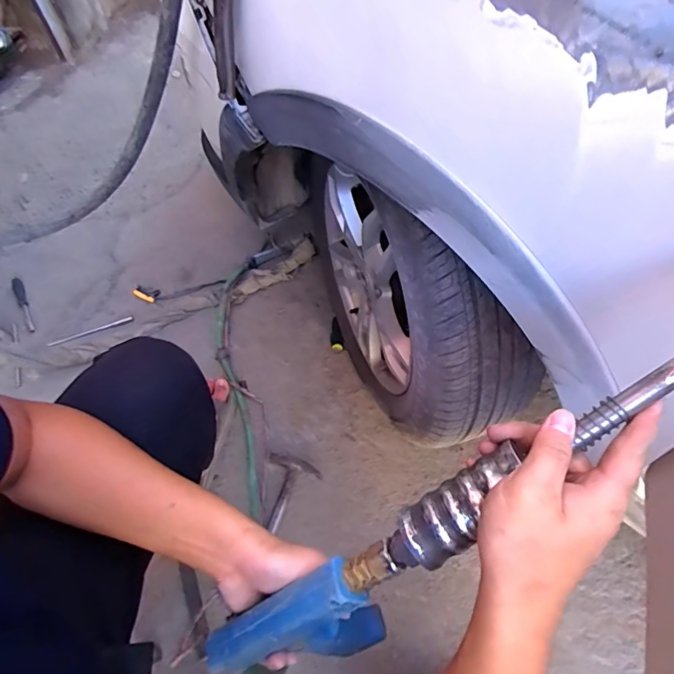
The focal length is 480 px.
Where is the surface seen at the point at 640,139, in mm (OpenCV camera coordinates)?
(211, -137, 331)

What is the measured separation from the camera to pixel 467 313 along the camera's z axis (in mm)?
564

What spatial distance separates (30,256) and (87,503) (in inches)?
43.89

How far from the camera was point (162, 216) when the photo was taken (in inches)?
53.27

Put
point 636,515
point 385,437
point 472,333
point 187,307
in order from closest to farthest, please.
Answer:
point 472,333, point 636,515, point 385,437, point 187,307

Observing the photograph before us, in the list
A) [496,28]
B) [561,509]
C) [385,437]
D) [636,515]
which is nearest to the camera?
[561,509]

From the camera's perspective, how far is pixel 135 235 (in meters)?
1.33

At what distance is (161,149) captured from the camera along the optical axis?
144.6 cm

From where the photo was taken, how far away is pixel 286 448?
101.2 centimetres

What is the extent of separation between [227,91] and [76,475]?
0.50 metres

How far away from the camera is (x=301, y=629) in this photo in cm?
38.8

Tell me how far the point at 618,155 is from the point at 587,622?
2.736ft

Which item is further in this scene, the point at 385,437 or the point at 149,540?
the point at 385,437

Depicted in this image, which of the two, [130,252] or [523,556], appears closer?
[523,556]

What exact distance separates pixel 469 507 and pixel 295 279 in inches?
37.19

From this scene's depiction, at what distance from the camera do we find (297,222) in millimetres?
1239

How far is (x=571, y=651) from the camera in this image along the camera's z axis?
82.1cm

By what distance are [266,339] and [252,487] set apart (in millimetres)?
346

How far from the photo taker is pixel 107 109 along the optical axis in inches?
64.92

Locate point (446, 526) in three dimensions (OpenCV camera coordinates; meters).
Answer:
(0.075, 0.130, 0.326)

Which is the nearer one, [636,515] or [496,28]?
[496,28]

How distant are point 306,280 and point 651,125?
92.7 cm

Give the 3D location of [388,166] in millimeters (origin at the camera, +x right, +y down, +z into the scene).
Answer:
(53, -175, 490)
